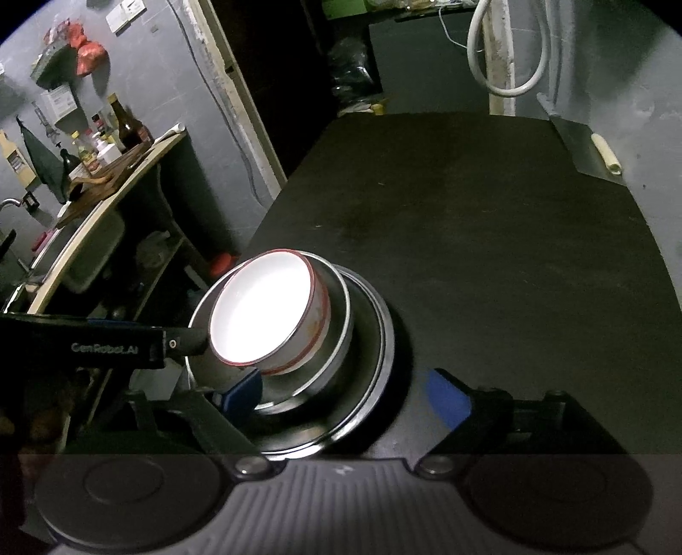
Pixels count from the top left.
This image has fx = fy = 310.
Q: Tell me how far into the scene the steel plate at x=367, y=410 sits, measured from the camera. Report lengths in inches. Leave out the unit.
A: 7.3
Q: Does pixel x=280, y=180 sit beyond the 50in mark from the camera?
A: No
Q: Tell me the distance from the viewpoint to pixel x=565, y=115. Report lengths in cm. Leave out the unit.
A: 45.1
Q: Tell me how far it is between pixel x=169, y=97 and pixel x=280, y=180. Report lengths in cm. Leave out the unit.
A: 49.3
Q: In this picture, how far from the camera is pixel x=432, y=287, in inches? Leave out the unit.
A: 10.4
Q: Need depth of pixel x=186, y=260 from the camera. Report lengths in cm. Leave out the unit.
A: 123.1
